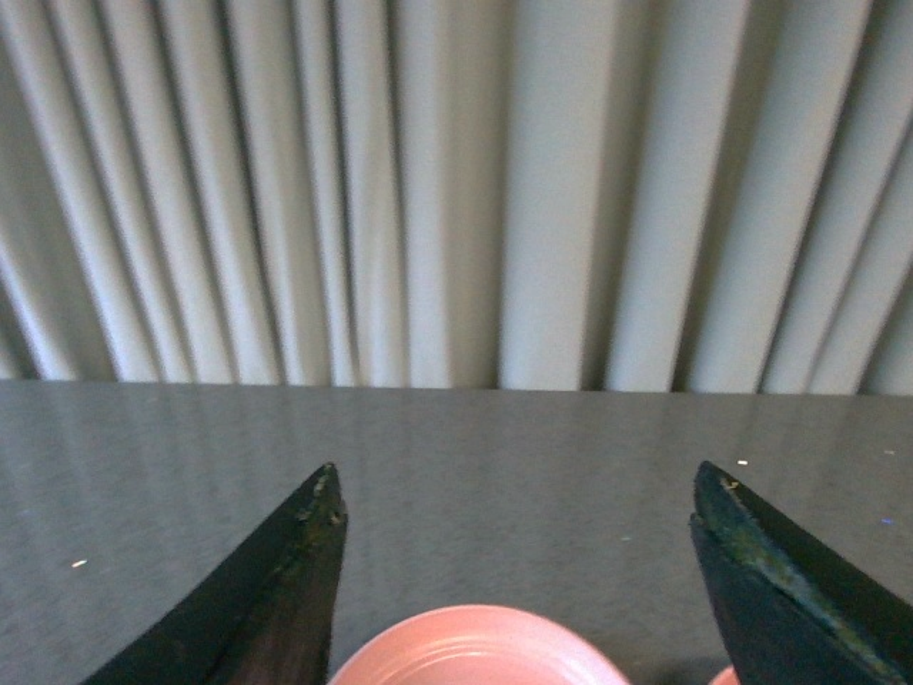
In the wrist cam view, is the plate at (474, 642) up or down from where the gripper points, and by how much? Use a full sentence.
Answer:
In the end effector frame, the vertical misalignment between the approach axis and the plate at (474, 642) is 10.9 inches down.
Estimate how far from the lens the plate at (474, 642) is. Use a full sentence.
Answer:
Seen from the camera, the plate at (474, 642) lies at a depth of 14.4 inches.
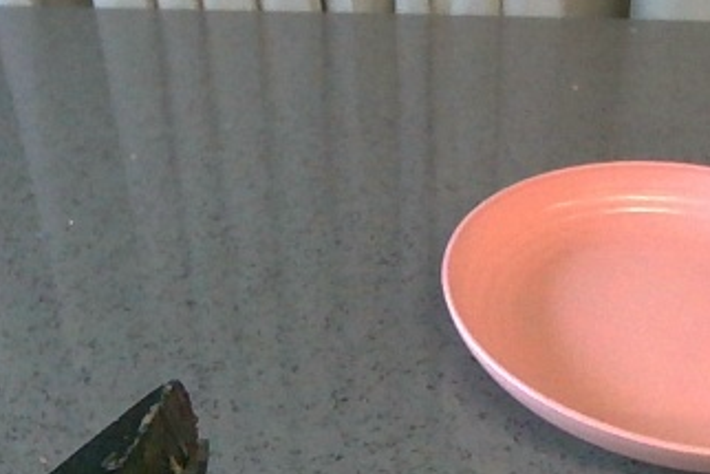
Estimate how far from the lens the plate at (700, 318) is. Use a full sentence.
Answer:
Seen from the camera, the plate at (700, 318) lies at a depth of 14.4 inches.
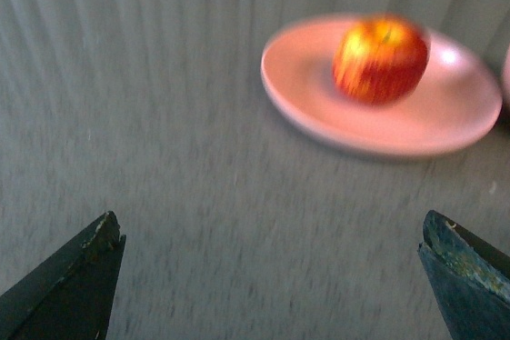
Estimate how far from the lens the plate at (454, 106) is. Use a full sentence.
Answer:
Seen from the camera, the plate at (454, 106) lies at a depth of 12.1 inches.
